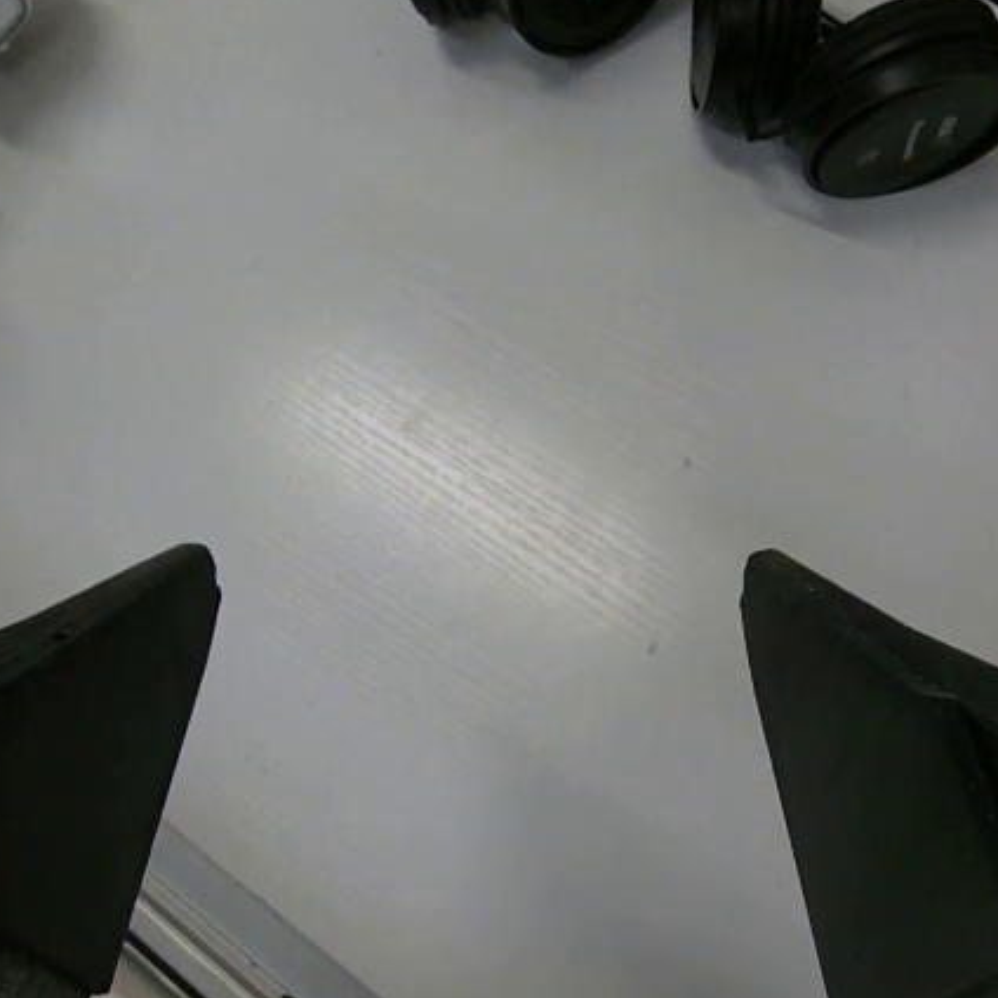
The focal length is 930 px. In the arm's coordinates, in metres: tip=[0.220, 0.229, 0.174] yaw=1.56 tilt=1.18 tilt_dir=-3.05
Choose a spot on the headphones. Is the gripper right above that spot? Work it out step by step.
Headphones: at (895, 97)
Where the gripper would land: (607, 653)
Offset right in the image ≈ 0.094 m
Offset up in the image ≈ 0.150 m
Image right, in the arm's axes = (cos(yaw), sin(yaw)) = (cos(1.56), sin(1.56)) = (0.011, 1.000)
Image up, in the arm's axes = (-sin(yaw), cos(yaw)) = (-1.000, 0.011)
Move = offset right × image right + offset up × image up = 0.094 × (0.011, 1.000) + 0.150 × (-1.000, 0.011) = (-0.149, 0.096) m
Goal = tip + move = (0.220, 0.229) + (-0.149, 0.096) = (0.071, 0.325) m
Distance to move = √((-0.149)² + 0.096²) = 0.177 m
Lined up (within 0.02 m)? 0.177 ≥ 0.02, so no
